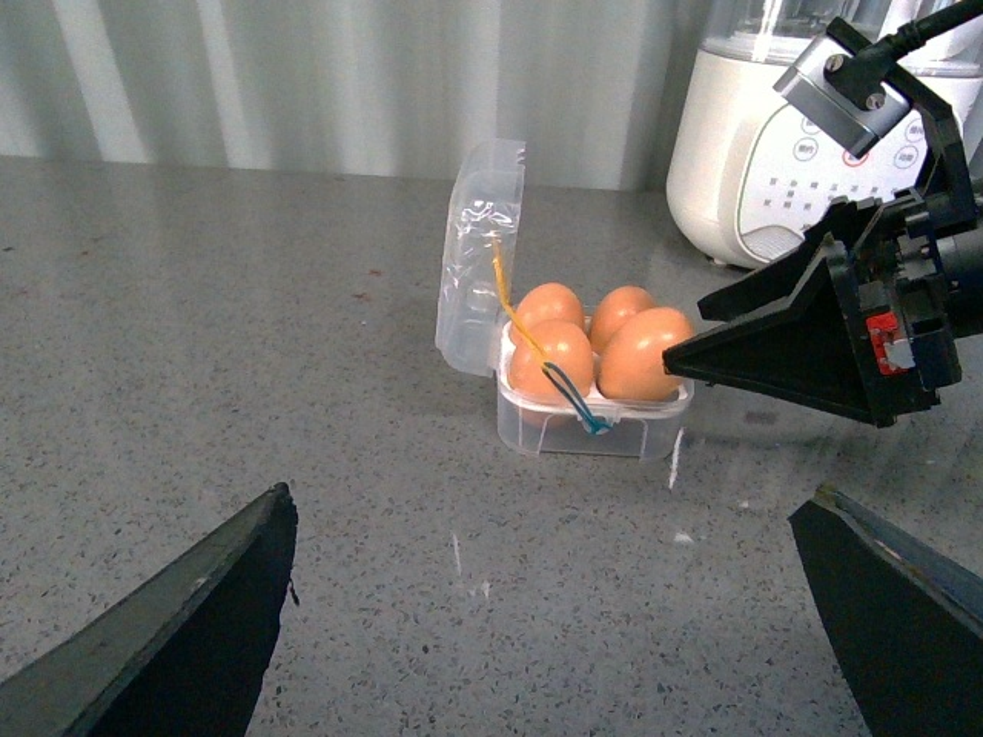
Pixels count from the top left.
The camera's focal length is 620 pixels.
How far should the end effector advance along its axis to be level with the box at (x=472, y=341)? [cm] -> The box at (x=472, y=341): 17.8 cm.
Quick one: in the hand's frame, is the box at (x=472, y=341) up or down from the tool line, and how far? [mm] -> Move 58 mm down.
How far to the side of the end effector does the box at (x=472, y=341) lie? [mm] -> Something like 17 mm left.
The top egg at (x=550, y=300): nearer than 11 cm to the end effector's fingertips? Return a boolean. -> False
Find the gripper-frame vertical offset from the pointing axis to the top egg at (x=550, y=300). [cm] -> Go 5.8 cm down.
